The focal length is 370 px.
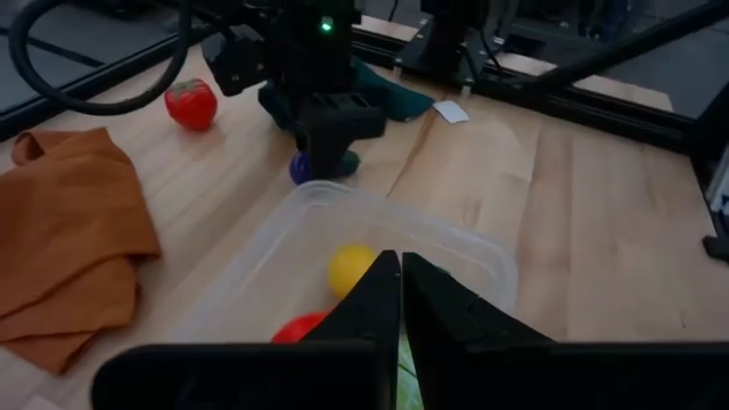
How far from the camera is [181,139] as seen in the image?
41.5cm

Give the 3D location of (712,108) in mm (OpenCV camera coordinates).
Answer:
(435, -126, 460)

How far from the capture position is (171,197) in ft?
1.161

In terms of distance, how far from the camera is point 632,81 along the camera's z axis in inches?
100.61

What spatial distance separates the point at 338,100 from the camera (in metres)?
0.262

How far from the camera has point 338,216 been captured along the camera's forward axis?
14.08 inches

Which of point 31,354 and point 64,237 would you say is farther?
point 64,237

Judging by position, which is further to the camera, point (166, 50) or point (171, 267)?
point (166, 50)

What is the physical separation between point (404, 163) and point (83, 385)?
0.338 m

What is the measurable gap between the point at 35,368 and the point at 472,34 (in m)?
0.614

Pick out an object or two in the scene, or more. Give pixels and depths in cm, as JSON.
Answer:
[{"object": "red strawberry", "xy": [191, 103], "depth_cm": 39.9}, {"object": "purple eggplant", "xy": [301, 169], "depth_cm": 36.3}]

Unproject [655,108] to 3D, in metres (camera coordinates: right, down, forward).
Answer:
(0.425, -0.147, 0.536)

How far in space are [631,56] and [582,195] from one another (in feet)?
0.605

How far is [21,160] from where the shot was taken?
32.7 centimetres

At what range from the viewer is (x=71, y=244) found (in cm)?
27.3

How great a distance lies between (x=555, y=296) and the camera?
318mm

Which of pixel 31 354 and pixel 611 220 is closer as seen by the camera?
pixel 31 354

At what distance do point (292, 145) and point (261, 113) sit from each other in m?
0.077
